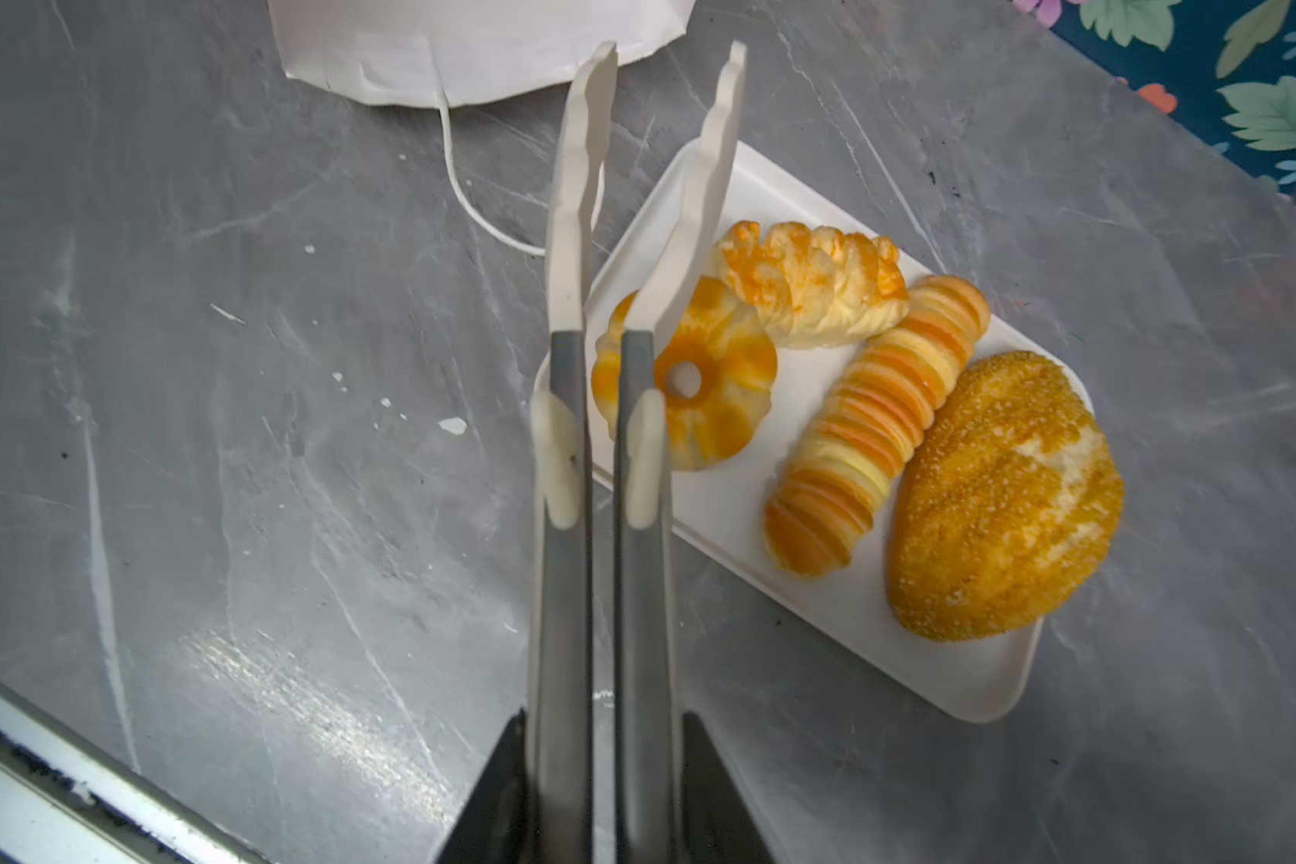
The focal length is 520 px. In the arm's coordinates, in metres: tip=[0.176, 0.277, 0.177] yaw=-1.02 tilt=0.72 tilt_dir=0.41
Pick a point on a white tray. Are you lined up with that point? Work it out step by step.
White tray: pixel (969, 676)
Spot straight below the gripper: (595, 740)
Offset right in the picture: about 0.228 m
Offset up in the picture: about -0.020 m (as if seen from straight overhead; perspective puts the point's pixel above the landing spot)
Picture right, in the arm's axes = (cos(yaw), sin(yaw)) = (cos(-1.02), sin(-1.02)) = (0.523, -0.852)
Picture up, in the arm's axes = (-sin(yaw), cos(yaw)) = (0.852, 0.523)
Move = offset right * picture right + offset up * picture up = 0.228 * (0.523, -0.852) + (-0.020) * (0.852, 0.523) = (0.102, -0.205) m
New position = tip + move = (0.176, 0.277) + (0.102, -0.205) = (0.278, 0.072) m
Length of the move = sqrt(0.102^2 + (-0.205)^2) = 0.229 m
Lined up (within 0.02 m)? 0.229 >= 0.02, so no
